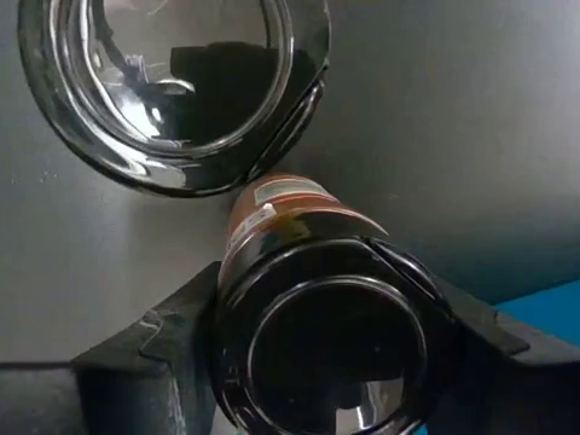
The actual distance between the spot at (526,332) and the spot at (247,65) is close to 12.9 cm.
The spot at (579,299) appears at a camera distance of 16.7 cm.
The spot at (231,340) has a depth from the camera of 7.1 cm.
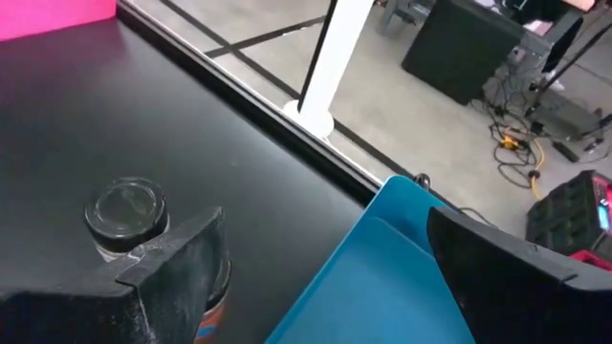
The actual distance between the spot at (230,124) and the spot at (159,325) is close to 34.9 cm.
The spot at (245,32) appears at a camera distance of 217.7 cm.
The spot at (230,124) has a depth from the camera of 39.8 cm.
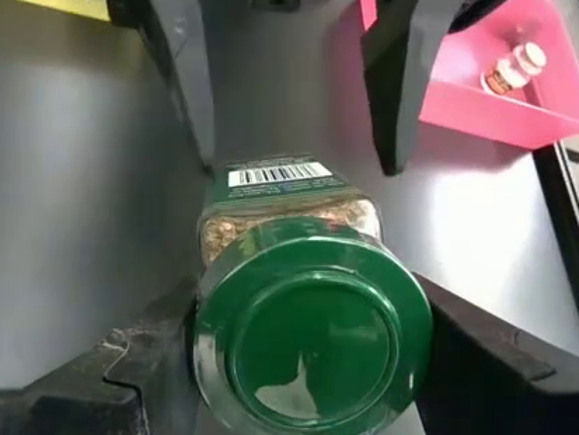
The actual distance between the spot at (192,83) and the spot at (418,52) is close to 8.0 cm.
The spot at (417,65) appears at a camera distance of 16.4 cm.
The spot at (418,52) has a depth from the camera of 16.4 cm.
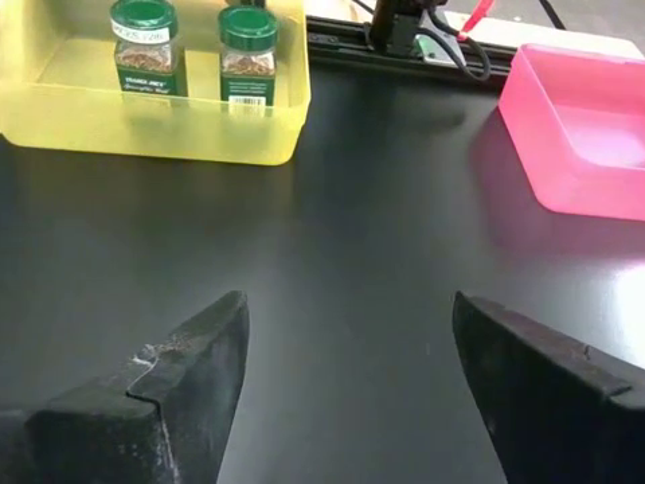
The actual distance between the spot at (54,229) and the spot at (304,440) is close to 22.7 cm.
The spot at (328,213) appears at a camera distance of 36.0 cm.
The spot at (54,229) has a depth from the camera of 31.0 cm.
